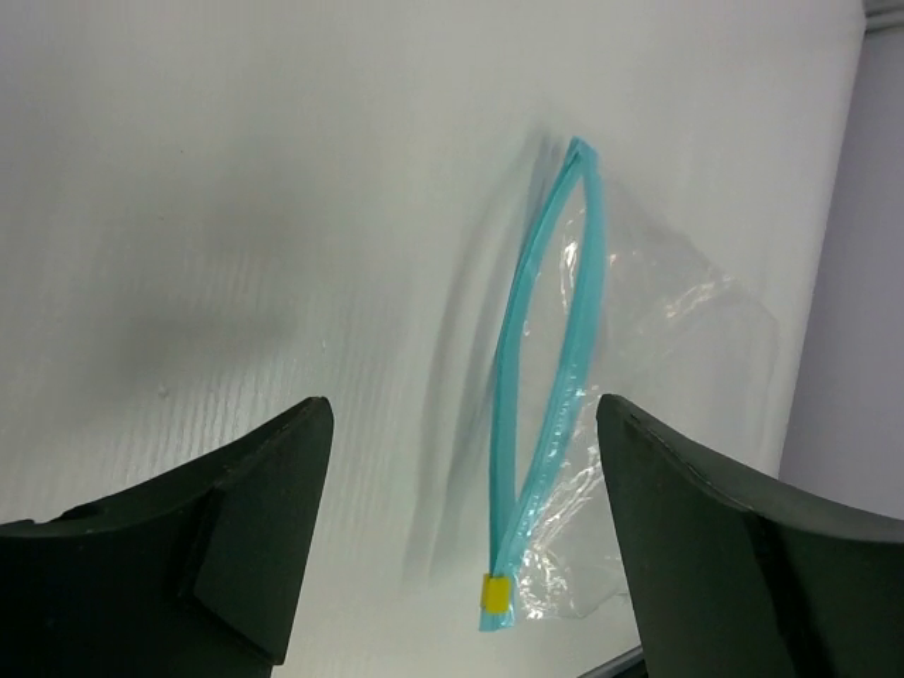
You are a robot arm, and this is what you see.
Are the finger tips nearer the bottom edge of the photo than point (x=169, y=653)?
No.

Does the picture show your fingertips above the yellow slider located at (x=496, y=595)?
Yes.

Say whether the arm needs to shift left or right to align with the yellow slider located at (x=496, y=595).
That's right.

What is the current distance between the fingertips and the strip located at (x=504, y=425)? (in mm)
roughly 111 millimeters

